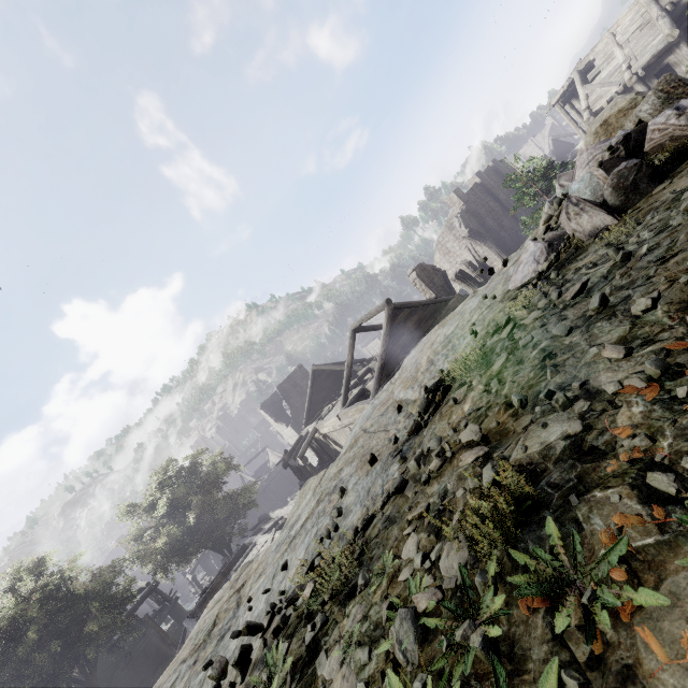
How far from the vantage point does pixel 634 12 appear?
22016 mm

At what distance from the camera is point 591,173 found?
3545 millimetres

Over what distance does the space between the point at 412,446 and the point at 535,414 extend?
165 cm

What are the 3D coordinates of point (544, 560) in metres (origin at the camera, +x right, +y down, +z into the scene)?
(0.62, 0.67, 1.06)

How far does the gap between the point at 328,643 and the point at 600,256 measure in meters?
3.13

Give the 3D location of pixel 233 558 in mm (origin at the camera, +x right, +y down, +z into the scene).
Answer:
(-6667, 12975, 20812)

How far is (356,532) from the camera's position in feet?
8.33

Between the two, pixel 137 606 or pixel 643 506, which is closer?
pixel 643 506

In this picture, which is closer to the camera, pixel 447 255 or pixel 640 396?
pixel 640 396

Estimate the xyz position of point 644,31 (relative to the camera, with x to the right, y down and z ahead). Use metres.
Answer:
(18.10, -18.81, 20.72)

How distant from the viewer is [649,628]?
30.6 inches

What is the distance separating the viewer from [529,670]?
0.90m

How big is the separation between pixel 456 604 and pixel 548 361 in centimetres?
143

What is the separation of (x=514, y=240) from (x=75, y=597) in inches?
1744

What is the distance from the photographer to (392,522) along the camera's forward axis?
82.4 inches

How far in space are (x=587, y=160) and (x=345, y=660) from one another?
4.93 meters

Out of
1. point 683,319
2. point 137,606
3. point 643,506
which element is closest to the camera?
point 643,506

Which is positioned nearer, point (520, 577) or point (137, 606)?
point (520, 577)

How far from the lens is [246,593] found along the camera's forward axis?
11.7 feet

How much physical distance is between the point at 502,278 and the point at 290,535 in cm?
410

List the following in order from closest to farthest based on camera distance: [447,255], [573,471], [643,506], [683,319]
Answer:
1. [643,506]
2. [573,471]
3. [683,319]
4. [447,255]

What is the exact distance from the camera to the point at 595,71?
23.6 meters

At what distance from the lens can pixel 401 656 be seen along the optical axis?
121 cm
